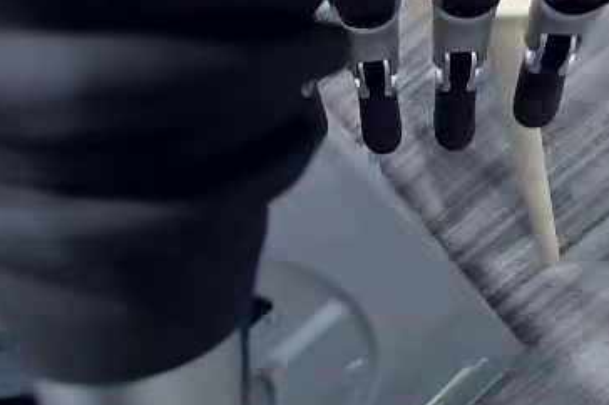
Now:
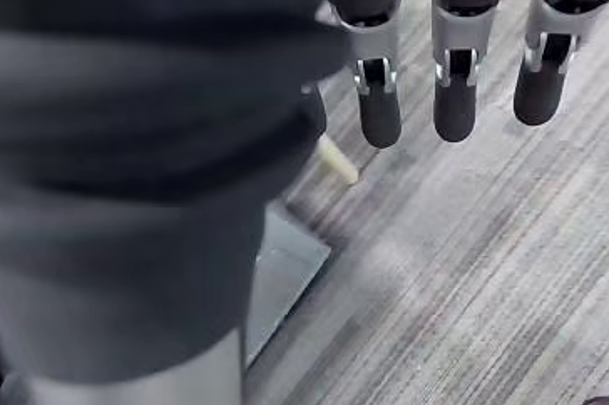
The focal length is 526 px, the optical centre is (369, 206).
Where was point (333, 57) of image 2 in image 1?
on the gripper
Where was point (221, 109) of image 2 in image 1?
on the gripper
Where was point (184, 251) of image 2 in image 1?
on the gripper
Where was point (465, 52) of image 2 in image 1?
on the gripper
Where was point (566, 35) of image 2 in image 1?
on the gripper
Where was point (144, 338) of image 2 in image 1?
on the gripper
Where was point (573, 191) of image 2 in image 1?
out of view
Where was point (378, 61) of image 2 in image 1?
on the gripper
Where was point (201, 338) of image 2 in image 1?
on the gripper
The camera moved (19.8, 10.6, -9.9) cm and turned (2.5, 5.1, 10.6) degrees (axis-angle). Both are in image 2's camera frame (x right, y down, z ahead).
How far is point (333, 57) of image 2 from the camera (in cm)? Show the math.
In image 1: it moves with the camera, so can't triangulate
Depth by eye ≈ 7.0 cm
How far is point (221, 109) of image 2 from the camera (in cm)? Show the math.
In image 1: it moves with the camera, so can't triangulate
Depth by eye ≈ 6.0 cm
